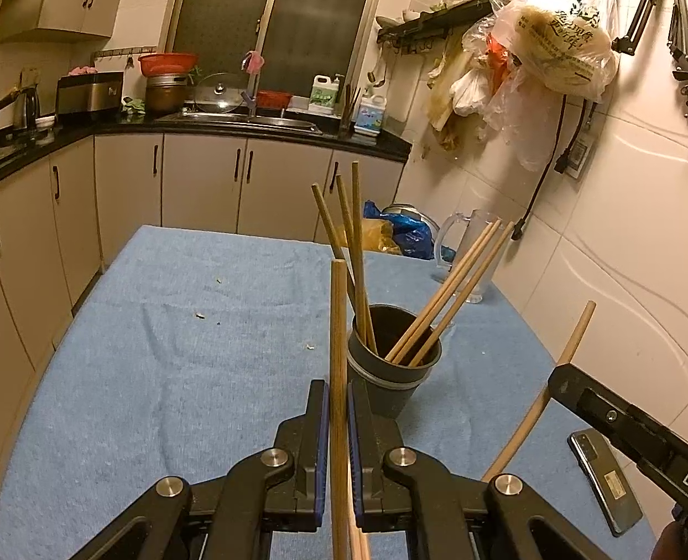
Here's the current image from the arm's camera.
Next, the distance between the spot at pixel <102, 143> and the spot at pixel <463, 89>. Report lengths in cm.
approximately 143.2 cm
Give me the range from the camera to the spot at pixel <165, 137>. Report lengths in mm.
approximately 1206 mm
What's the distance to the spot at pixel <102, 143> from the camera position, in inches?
approximately 44.4 in
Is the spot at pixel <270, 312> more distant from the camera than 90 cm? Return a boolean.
false
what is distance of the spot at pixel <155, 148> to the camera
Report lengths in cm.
approximately 121.8 cm
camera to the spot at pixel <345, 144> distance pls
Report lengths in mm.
approximately 1400 mm
